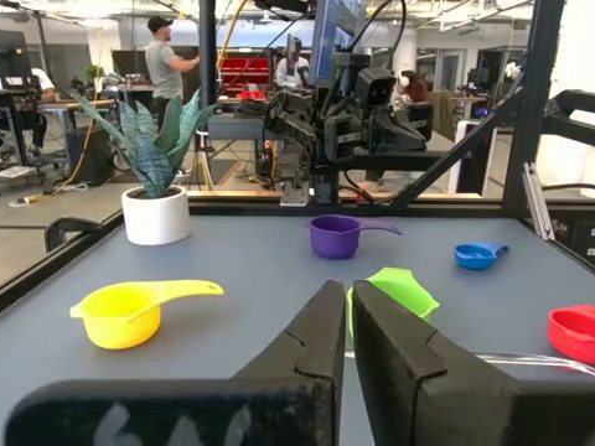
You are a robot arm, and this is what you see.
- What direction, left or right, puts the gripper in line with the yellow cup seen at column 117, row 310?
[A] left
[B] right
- A
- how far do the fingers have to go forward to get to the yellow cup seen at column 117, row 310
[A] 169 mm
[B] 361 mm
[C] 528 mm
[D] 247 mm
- D
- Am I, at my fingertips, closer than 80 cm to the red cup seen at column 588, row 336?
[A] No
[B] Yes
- B
